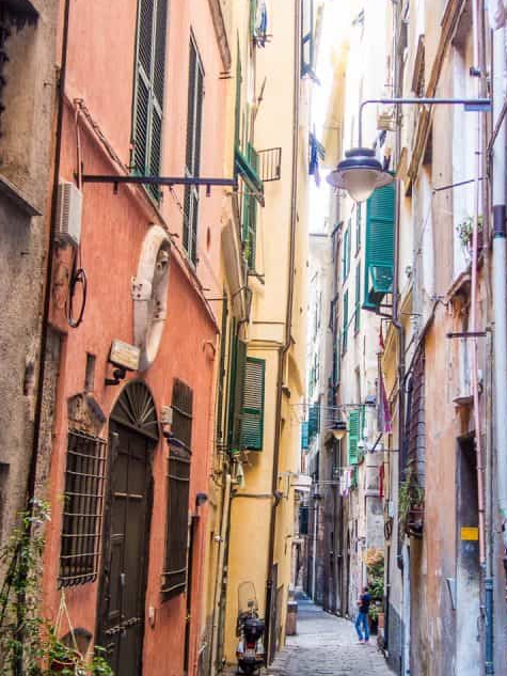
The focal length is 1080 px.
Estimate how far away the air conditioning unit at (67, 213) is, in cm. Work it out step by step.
Endpoints: (71, 182), (67, 245)
Physical size ≈ 33.7 cm
Size in the image = sqrt((71 - 67)^2 + (245 - 182)^2) = 63 px
Depth = focal length * physical size / size in the image = 1080 * 33.7 / 63 = 577.7 cm
